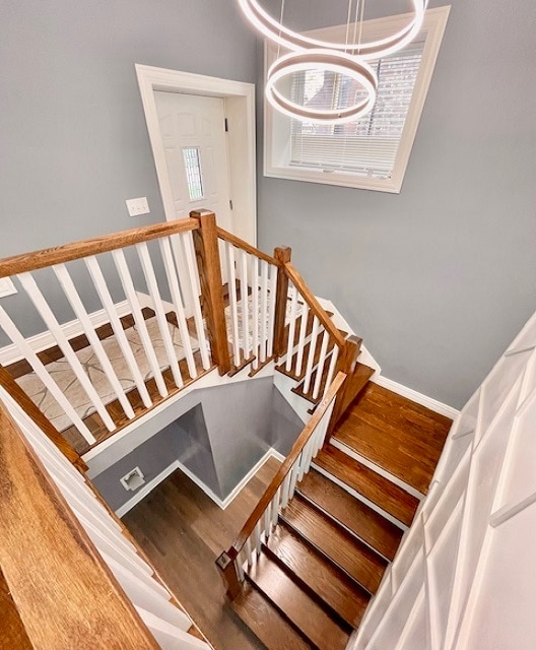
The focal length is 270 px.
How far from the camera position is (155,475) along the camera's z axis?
112 inches

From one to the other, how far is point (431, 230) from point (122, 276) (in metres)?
2.11

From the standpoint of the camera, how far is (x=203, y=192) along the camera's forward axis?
2.63 m

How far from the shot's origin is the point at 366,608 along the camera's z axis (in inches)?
62.4

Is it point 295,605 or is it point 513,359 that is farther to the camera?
point 295,605

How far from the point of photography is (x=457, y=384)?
2.31 meters

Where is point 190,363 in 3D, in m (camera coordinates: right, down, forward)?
(-0.47, 0.23, 1.61)

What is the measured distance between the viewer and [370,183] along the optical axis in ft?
7.00

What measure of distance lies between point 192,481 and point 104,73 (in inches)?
137

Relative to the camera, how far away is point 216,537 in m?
2.52

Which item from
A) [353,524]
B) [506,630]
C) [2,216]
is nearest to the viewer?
[506,630]

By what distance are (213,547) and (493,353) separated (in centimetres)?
289

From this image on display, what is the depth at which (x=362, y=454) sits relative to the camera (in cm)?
210

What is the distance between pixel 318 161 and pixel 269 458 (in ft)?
10.6

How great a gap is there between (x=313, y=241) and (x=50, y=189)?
6.83 ft

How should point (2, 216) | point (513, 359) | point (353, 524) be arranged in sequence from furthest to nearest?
1. point (353, 524)
2. point (2, 216)
3. point (513, 359)

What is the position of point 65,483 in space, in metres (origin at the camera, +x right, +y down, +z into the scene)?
(-0.56, 0.44, 0.74)

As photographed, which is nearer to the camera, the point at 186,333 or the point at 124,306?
the point at 186,333

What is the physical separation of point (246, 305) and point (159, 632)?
1400 mm

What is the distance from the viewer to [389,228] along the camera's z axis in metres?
2.20

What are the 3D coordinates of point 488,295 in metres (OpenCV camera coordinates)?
(1.60, -0.22, 1.95)

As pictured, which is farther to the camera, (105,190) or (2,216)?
(105,190)

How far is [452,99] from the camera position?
66.4 inches
